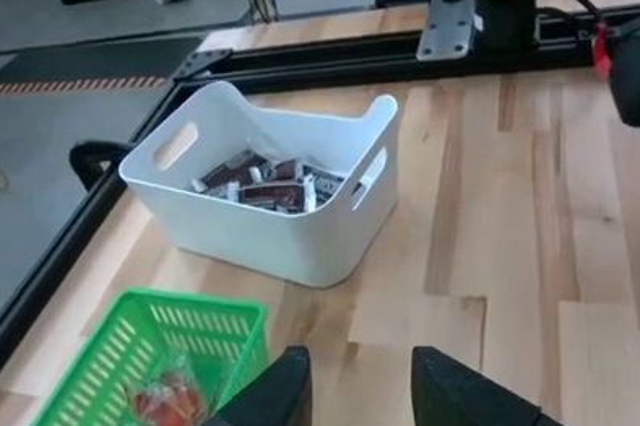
### What two moves in the plane normal to the approach direction would put the TCP in line with the green basket @ column 142, row 404?
5 in to the left, then 5 in down

### What depth would a depth sensor at the camera report for the green basket @ column 142, row 404?
~13 in

